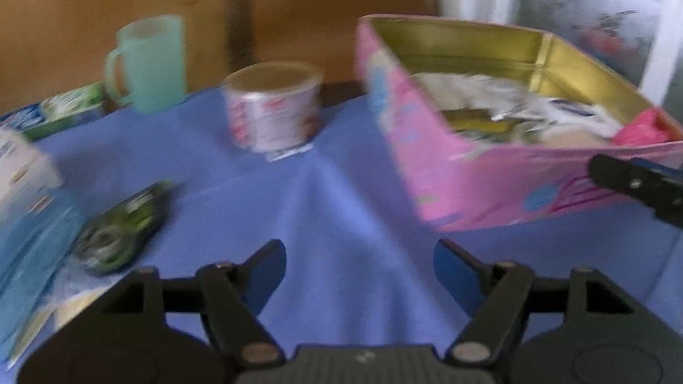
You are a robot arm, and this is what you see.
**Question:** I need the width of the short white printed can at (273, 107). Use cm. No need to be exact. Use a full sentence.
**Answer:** For the short white printed can at (273, 107), the width is 8 cm.

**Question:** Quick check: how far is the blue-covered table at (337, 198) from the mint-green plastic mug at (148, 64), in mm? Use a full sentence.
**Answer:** The direct distance between the blue-covered table at (337, 198) and the mint-green plastic mug at (148, 64) works out to 273 mm.

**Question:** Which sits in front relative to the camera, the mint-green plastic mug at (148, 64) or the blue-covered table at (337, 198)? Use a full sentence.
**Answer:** From the camera's viewpoint, the closer of the mint-green plastic mug at (148, 64) and the blue-covered table at (337, 198) is the blue-covered table.

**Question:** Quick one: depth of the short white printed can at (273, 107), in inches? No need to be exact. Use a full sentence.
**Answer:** The camera sees the short white printed can at (273, 107) at a depth of 11 in.

